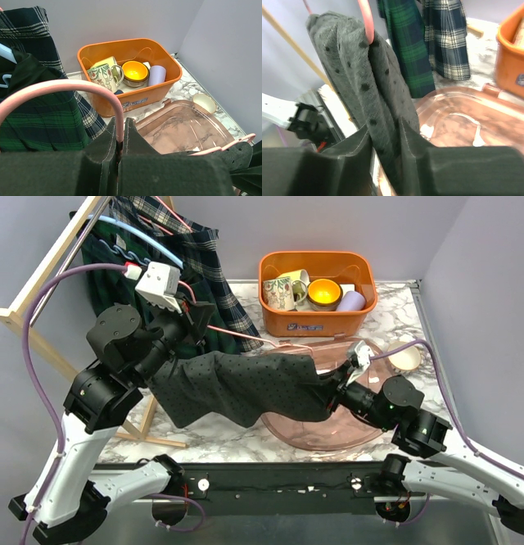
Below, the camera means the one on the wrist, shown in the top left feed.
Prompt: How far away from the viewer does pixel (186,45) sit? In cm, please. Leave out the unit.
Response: 102.1

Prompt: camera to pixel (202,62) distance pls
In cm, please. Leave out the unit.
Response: 94.6

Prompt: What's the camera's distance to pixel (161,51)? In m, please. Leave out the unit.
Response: 0.791

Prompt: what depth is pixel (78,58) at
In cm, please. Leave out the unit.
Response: 63.3

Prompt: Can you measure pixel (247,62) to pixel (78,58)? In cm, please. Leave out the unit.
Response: 69.8

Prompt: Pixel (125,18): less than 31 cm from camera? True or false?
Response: False

